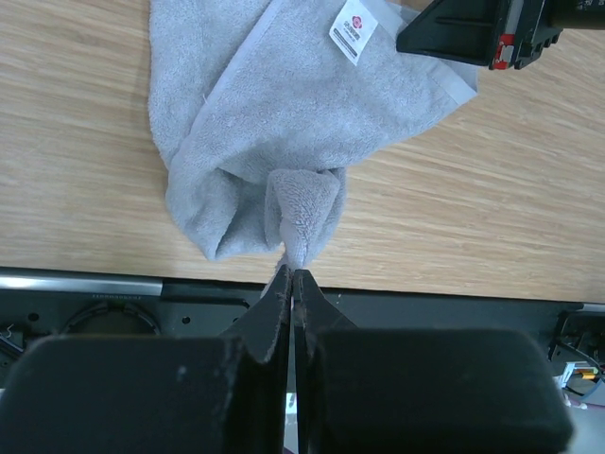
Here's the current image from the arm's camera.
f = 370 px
### which of the spot at pixel (543, 159) and the spot at pixel (98, 279) does the camera see from farther away
Reply in plain English.
The spot at pixel (543, 159).

### Q: distance between the spot at pixel (206, 19) and the spot at pixel (503, 219), in millimeters? Reply in plain English.
The distance is about 339 mm.

### What's the range from the camera to the spot at pixel (436, 61), in millimeters? Reply in plain English.
The spot at pixel (436, 61) sits about 296 mm away.

### Is it more than 750 mm from the camera to the spot at pixel (503, 219)? True or false?
False

### Find the distance between the spot at pixel (206, 19) and the camera. (Unit: millimeters) Reply in plain English.
235 mm from the camera.

### Estimate the true distance between the spot at pixel (331, 67) and the spot at pixel (98, 279). (Unit: millimeters) Reply in plain English.
approx 227 mm

### what is distance of the spot at pixel (170, 148) to the camera
(Unit: millimeters) Reply in plain English.
I'd say 243 mm.

